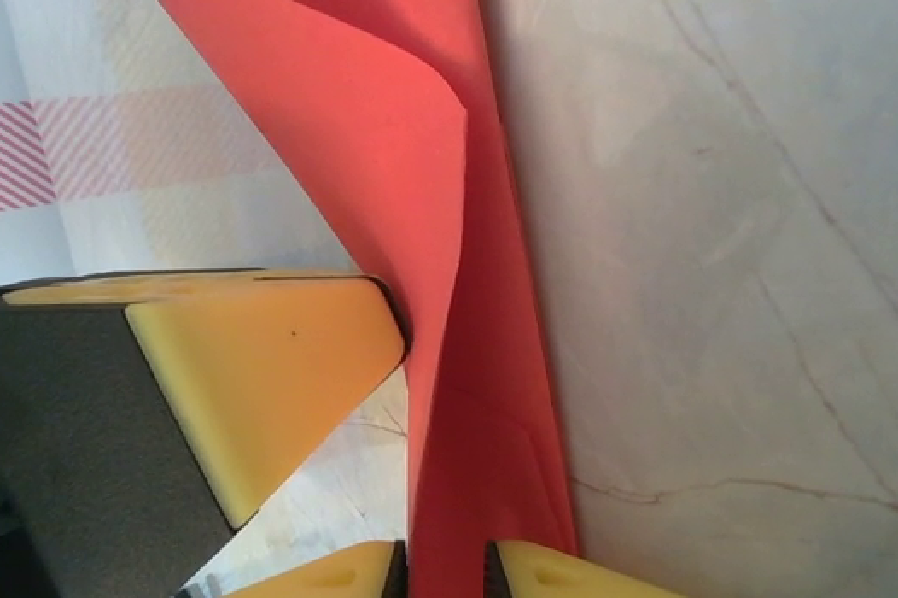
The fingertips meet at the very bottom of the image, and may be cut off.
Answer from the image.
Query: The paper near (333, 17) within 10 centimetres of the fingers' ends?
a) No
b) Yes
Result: b
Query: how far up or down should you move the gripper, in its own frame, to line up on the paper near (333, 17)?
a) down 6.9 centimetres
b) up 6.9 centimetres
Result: b
